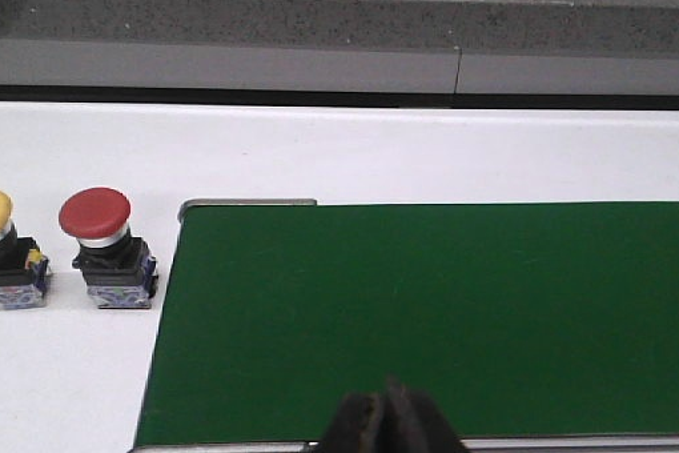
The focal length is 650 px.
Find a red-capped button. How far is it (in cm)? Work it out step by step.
Pixel: (93, 213)
Edge pixels: (60, 213), (129, 213)
Span in pixels = 129 − 60 = 69 px
Real span ≈ 3.7 cm
Depth = focal length × real span ÷ span in pixels = 650 × 3.7 ÷ 69 = 34.9 cm
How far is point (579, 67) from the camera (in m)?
0.535
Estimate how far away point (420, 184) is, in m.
0.498
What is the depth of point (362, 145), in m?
0.524
